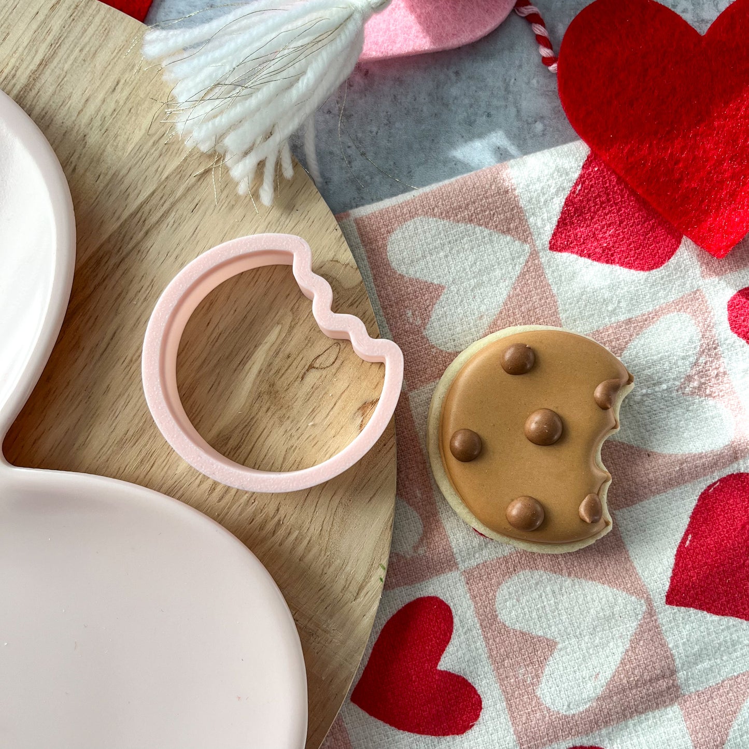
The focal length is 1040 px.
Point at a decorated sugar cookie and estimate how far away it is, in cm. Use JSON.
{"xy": [528, 436], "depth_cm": 36.5}
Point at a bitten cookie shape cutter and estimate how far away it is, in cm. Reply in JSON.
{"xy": [322, 314], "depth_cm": 34.9}
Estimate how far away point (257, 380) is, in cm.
36.6
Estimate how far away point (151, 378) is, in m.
0.343
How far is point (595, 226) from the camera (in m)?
0.388
